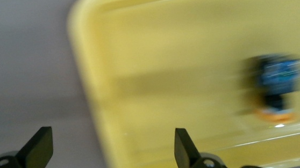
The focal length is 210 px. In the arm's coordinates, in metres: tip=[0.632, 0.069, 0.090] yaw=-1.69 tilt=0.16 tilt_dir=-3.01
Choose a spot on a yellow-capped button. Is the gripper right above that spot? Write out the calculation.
Yellow-capped button: at (275, 88)
Where the gripper would land: (116, 89)
Gap right in the picture: about 0.179 m
Gap up in the picture: about 0.002 m
Picture right, in the arm's axes = (cos(yaw), sin(yaw)) = (cos(-1.69), sin(-1.69)) = (-0.119, -0.993)
Picture up, in the arm's axes = (-sin(yaw), cos(yaw)) = (0.993, -0.119)
Move = gap right * picture right + gap up * picture up = 0.179 * (-0.119, -0.993) + 0.002 * (0.993, -0.119) = (-0.019, -0.178) m
Target = tip + move = (0.632, 0.069) + (-0.019, -0.178) = (0.613, -0.109) m
Distance to move = sqrt((-0.019)^2 + (-0.178)^2) = 0.179 m
Lined up (within 0.02 m)? 0.179 >= 0.02, so no
